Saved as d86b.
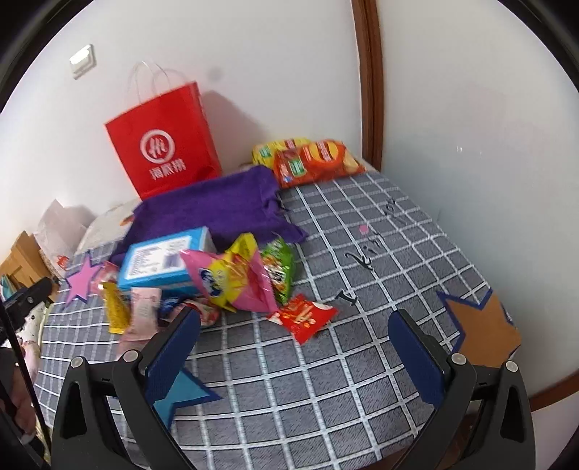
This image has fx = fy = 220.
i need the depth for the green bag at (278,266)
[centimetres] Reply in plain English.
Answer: Its depth is about 28.4 centimeters.
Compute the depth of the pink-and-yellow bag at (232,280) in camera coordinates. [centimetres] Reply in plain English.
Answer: I'd estimate 24.2 centimeters.
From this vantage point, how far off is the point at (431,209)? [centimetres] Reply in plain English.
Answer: 50.6 centimeters, roughly.
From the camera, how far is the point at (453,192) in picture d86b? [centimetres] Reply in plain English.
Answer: The depth is 40.6 centimeters.
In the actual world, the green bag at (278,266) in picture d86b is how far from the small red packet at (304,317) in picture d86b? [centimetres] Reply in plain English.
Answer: About 7.9 centimeters apart.
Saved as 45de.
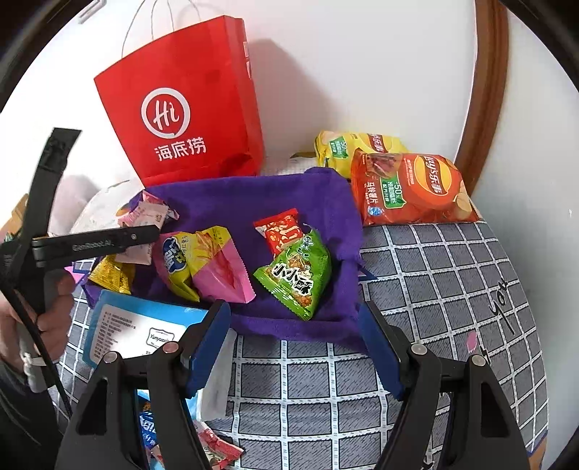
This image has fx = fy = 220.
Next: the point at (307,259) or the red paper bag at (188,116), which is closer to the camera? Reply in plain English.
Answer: Should be the point at (307,259).
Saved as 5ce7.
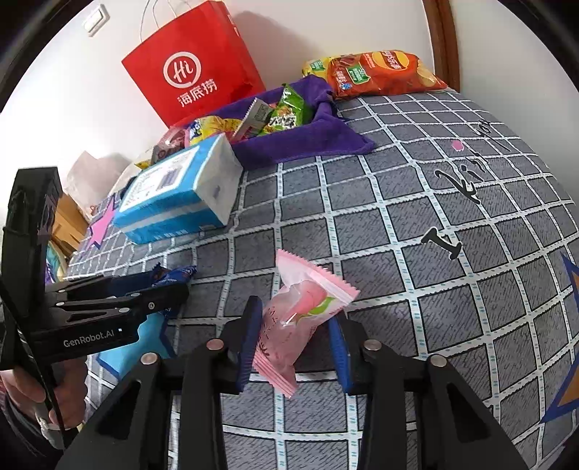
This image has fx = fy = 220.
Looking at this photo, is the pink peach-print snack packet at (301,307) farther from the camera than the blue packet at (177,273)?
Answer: no
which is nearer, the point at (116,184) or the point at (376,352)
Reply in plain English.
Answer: the point at (376,352)
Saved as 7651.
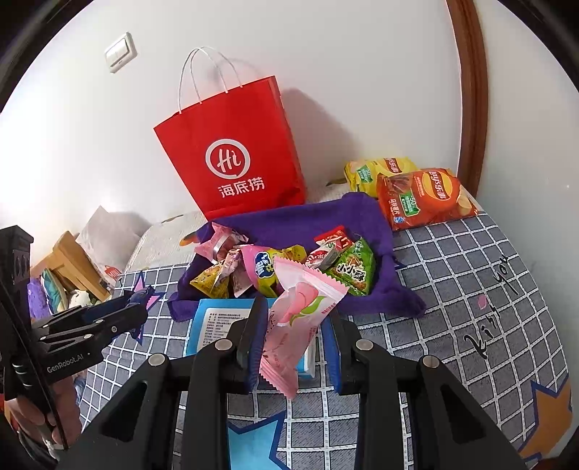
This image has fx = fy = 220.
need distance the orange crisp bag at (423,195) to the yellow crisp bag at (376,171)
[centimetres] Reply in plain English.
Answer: About 11.5 centimeters, straight-line.
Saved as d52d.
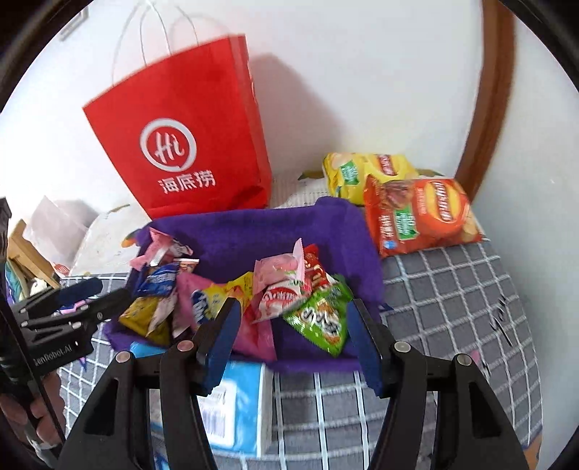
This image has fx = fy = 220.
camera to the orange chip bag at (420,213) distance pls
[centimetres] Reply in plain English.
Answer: Estimated at 26.6 centimeters.
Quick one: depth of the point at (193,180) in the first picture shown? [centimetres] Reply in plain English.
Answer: It's roughly 49.1 centimeters from the lens.
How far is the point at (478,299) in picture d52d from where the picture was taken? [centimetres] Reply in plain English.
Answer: Looks like 22.7 centimeters.
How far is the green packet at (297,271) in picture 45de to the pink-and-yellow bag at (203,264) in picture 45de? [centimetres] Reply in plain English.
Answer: I'd say 8.8 centimeters.
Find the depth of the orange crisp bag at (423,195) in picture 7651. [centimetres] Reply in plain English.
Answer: That's 33.8 centimeters.
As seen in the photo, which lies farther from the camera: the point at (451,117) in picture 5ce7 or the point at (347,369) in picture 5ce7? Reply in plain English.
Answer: The point at (451,117) in picture 5ce7, it's more distant.
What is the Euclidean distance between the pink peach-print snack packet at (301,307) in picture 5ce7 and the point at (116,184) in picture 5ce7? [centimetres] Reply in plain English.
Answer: About 70.3 centimeters, straight-line.
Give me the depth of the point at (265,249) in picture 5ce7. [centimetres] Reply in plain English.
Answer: I'd estimate 17.4 centimeters.
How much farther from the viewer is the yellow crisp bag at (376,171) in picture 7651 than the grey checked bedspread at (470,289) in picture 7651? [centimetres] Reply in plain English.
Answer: The yellow crisp bag at (376,171) in picture 7651 is 17.0 centimeters farther back.
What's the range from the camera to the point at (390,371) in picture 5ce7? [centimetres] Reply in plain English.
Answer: Its depth is about 6.0 centimeters.
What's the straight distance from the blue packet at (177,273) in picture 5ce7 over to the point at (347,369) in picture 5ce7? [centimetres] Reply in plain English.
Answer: They're about 16.6 centimeters apart.
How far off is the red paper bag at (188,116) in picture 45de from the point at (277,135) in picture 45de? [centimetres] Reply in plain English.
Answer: Approximately 19.6 centimeters.
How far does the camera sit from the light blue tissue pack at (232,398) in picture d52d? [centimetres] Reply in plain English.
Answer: 14.9 centimeters or so.
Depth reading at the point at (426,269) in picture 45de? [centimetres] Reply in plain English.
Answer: Close to 22.7 centimeters.
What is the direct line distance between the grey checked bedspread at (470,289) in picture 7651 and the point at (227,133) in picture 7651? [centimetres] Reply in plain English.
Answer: About 45.5 centimeters.
